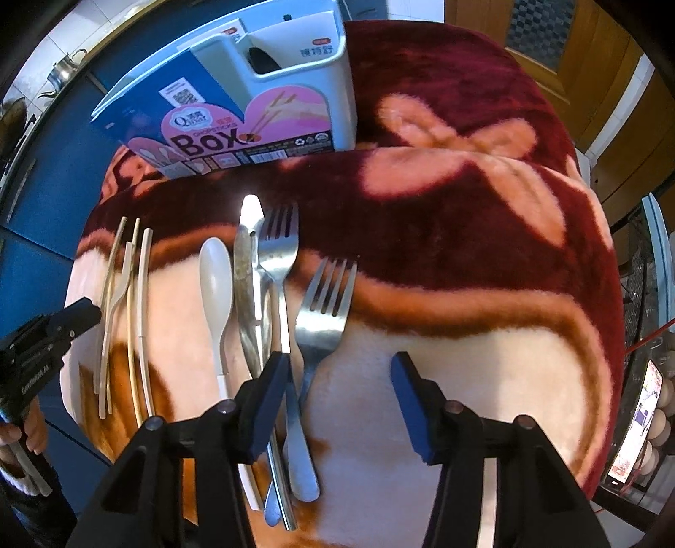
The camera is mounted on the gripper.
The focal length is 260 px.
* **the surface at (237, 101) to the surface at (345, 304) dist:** 12.9cm.
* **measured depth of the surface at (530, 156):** 14.6cm.
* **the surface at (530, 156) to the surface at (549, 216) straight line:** 7.2cm.
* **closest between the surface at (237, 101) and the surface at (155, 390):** The surface at (237, 101).
